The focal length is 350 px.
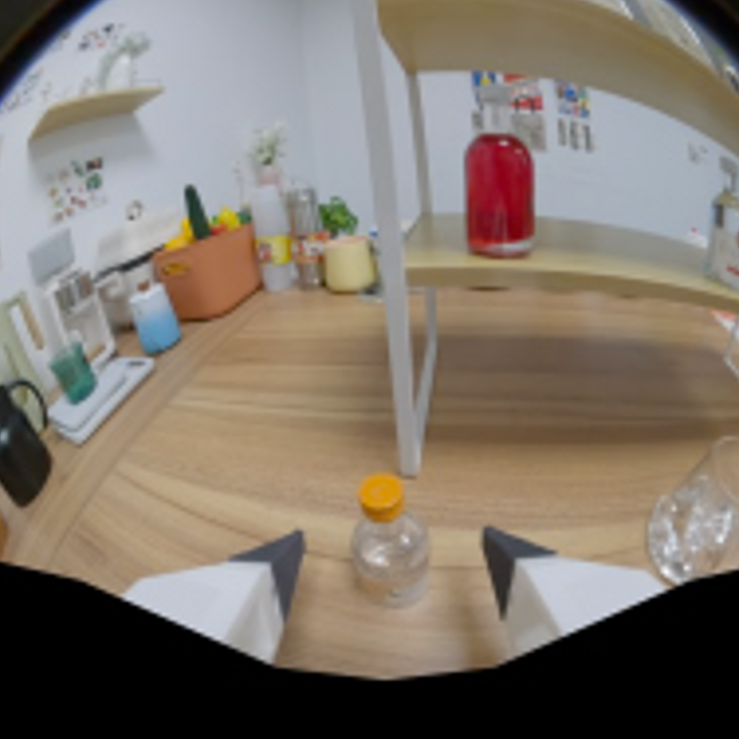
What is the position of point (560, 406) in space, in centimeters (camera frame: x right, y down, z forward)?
(18.1, 3.6, 29.1)

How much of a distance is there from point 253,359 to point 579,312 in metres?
0.485

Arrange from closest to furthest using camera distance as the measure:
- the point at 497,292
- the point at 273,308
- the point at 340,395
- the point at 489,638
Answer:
the point at 489,638 → the point at 340,395 → the point at 497,292 → the point at 273,308

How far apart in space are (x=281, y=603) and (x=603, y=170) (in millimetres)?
2215

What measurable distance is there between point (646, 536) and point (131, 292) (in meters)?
0.833

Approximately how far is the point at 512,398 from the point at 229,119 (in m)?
1.389

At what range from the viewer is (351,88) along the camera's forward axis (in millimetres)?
1453

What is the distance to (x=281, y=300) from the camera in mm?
629

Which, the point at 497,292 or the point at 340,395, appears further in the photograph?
the point at 497,292

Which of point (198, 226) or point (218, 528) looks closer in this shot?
point (218, 528)

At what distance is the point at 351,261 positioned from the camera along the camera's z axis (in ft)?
1.870

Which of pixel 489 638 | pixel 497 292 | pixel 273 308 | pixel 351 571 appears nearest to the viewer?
pixel 489 638

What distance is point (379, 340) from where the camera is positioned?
44.3cm

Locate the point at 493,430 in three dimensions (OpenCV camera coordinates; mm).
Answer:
(107, 53, 281)

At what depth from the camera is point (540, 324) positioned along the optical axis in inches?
17.12

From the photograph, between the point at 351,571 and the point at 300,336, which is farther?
the point at 300,336

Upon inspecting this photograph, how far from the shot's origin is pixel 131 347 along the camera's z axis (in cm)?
55.7

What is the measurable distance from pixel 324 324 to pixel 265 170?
1043mm

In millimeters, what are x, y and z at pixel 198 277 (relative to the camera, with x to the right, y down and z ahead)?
(-306, -164, 543)

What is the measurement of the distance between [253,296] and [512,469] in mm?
606

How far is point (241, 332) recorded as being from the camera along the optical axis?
529 millimetres

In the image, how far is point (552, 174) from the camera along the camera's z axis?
58.25 inches

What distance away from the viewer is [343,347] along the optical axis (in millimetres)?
438
